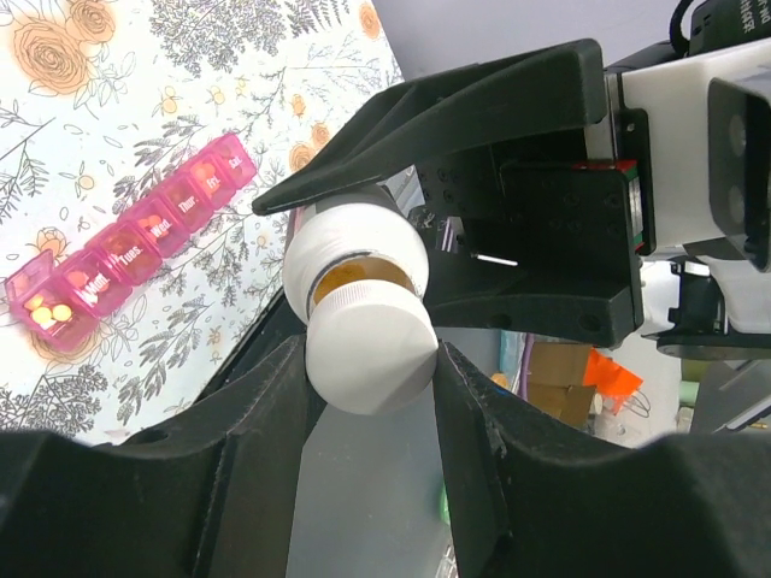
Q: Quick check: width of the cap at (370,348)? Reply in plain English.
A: Around 3.7 cm across.
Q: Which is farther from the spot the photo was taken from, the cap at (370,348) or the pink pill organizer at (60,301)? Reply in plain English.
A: That's the pink pill organizer.
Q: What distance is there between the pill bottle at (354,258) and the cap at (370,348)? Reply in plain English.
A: roughly 2.9 cm
